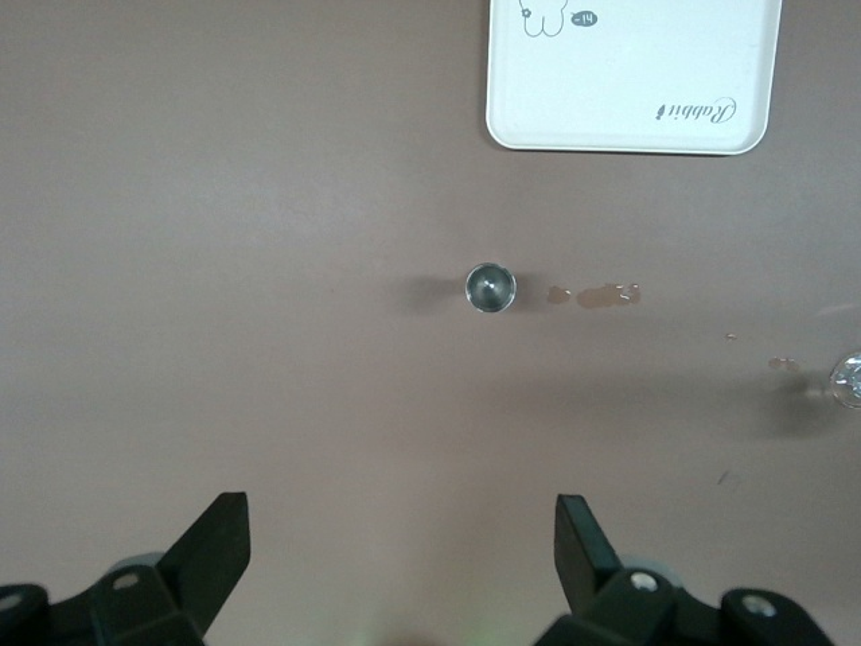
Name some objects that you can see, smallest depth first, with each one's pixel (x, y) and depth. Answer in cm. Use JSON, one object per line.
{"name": "small metal cup", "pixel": [490, 287], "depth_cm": 50.9}
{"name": "white plastic tray", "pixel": [620, 76], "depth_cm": 57.1}

